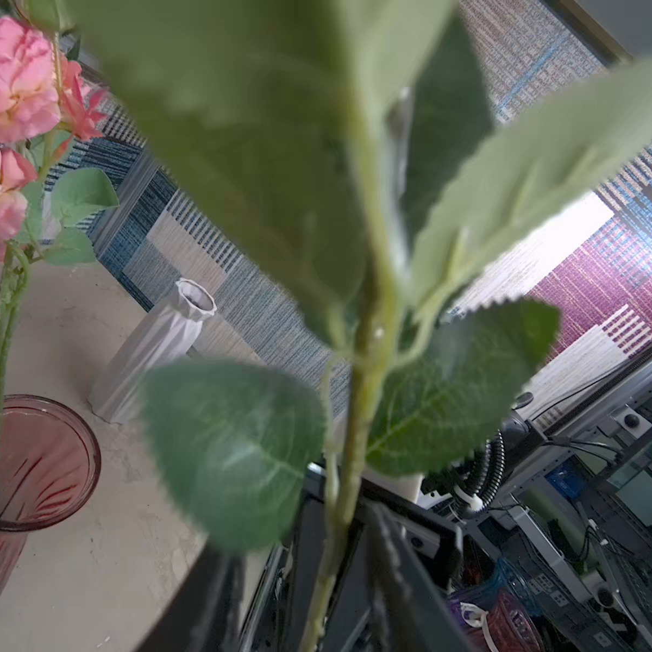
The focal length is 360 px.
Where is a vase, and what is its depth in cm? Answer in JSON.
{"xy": [163, 336], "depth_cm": 52.8}
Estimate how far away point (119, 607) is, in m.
0.424
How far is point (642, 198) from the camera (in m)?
0.657
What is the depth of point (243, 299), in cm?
86.2
